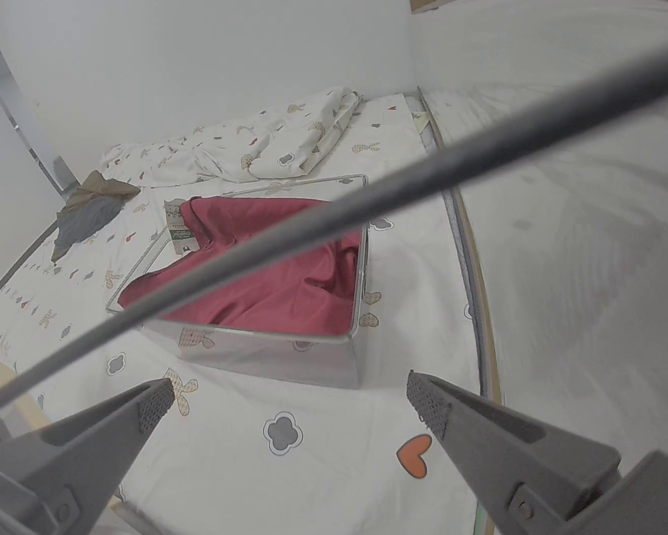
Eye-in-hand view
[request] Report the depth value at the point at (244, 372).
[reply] 31.8 cm
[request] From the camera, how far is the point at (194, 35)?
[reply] 87.2 cm
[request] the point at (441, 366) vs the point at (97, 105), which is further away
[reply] the point at (97, 105)
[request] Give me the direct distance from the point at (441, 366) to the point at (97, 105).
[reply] 224.6 cm
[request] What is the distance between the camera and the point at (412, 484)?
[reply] 21.1 cm
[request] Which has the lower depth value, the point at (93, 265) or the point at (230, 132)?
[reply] the point at (93, 265)
